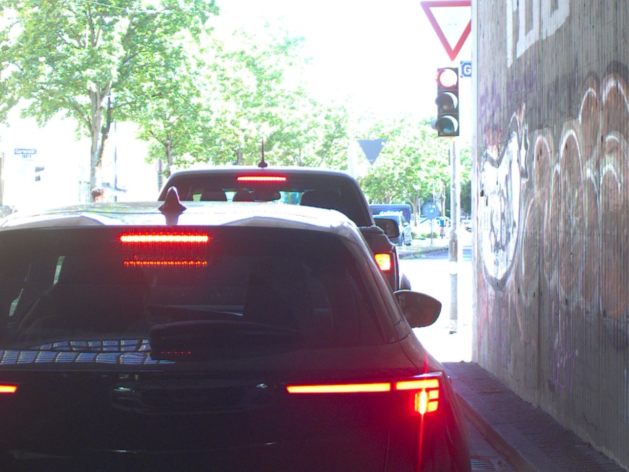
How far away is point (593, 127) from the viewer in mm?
10266

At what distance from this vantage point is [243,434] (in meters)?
4.30

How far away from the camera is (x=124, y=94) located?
2347 inches

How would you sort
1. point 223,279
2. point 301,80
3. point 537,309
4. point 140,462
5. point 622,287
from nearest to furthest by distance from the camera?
point 140,462, point 223,279, point 622,287, point 537,309, point 301,80

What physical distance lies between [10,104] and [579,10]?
58617mm

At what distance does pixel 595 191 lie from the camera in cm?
1025

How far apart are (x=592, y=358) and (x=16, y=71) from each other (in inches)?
1851

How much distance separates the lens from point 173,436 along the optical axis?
14.0ft

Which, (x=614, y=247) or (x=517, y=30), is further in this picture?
(x=517, y=30)

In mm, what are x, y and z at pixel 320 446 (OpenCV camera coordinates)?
(17, 543, 4335)

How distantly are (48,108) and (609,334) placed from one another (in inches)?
2057

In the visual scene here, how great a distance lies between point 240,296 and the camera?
456 cm

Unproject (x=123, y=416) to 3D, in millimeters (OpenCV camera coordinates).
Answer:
(-486, 456, 4257)

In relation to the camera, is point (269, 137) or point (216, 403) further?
point (269, 137)

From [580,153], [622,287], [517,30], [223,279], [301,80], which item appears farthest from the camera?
[301,80]

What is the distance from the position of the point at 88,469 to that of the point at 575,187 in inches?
285

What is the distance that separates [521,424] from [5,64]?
150 ft

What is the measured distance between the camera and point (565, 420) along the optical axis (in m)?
11.4

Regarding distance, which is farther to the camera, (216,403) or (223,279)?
(223,279)

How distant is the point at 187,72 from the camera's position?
183 feet

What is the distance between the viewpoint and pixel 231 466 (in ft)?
14.0

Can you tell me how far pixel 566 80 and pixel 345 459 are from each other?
24.2 feet

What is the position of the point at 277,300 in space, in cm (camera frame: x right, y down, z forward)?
(-10, 17, 450)
